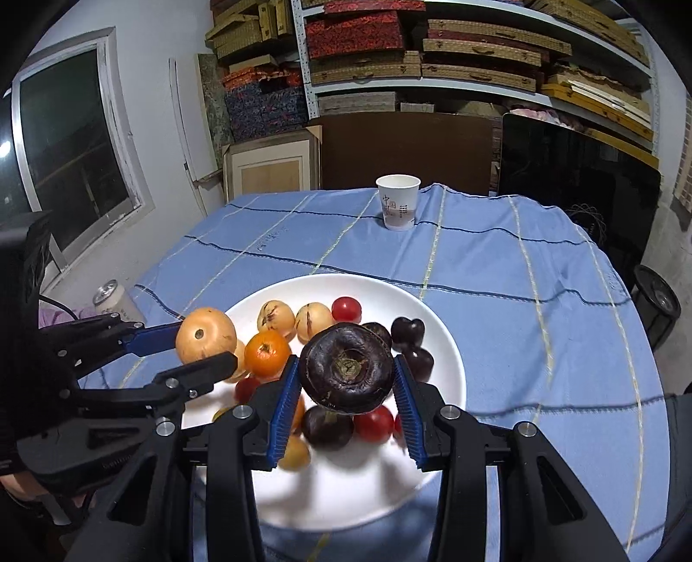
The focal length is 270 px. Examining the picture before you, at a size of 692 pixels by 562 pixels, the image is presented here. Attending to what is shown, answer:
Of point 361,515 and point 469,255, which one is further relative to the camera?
point 469,255

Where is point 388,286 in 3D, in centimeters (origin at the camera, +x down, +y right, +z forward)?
(-0.9, 4.3, 28.2)

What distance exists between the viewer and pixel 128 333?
0.13 meters

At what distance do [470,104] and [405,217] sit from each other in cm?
103.0

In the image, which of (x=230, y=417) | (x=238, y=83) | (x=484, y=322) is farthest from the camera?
(x=238, y=83)

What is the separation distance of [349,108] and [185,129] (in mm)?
927

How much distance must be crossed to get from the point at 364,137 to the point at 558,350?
4.026 feet

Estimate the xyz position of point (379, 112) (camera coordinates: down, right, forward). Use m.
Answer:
(-0.856, 0.146, 1.033)

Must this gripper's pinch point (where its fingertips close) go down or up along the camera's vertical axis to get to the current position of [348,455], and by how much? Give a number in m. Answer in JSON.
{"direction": "down", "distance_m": 0.092}

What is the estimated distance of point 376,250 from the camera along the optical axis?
40.9cm

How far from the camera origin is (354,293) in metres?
0.30

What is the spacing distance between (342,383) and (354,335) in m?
0.02

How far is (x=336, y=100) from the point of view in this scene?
108.1 centimetres

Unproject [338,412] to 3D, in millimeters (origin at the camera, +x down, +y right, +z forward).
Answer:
(51, -4, 108)

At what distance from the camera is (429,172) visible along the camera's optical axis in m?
1.12

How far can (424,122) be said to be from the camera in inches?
39.15

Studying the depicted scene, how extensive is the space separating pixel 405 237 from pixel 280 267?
0.681 ft

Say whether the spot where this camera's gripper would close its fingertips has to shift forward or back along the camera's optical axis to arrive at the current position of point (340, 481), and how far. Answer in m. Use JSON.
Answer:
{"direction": "forward", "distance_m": 0.039}

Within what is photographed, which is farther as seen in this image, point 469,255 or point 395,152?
point 395,152

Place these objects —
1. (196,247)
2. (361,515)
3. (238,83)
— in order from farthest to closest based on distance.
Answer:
(238,83) > (196,247) > (361,515)

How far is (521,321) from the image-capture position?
26.8 cm

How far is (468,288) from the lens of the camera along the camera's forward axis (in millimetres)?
322

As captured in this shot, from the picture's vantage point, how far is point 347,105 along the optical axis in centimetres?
108.7

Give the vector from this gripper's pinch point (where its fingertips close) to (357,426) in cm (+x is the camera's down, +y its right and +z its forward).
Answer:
(6.4, 0.6, 5.8)

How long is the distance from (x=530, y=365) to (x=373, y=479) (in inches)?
7.28

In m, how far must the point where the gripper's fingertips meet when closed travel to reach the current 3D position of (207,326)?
0.09
